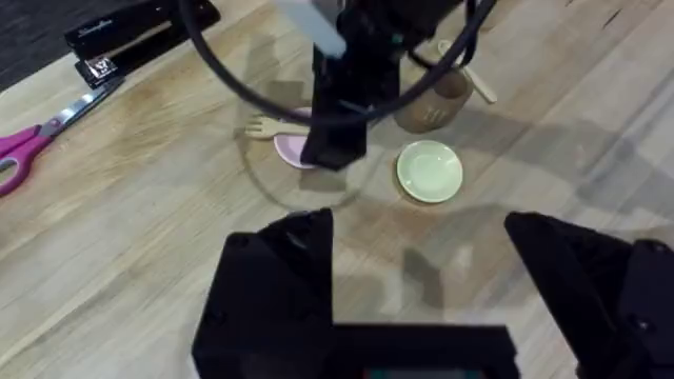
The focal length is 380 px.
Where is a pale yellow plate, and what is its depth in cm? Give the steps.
Location: (429, 168)
Endpoints: (405, 147), (453, 195)
Span in the image = √((453 - 405)² + (195 - 147)²) = 68 px
Real span ≈ 8.0 cm
Distance = focal length · real span / span in the image = 380 · 8.0 / 68 = 44.7 cm
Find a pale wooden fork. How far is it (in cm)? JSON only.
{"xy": [263, 127], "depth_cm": 45.9}
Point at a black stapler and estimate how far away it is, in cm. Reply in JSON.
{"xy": [127, 37], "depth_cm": 44.2}
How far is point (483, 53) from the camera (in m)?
0.529
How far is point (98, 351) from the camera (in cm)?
37.9
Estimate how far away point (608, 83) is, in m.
0.532
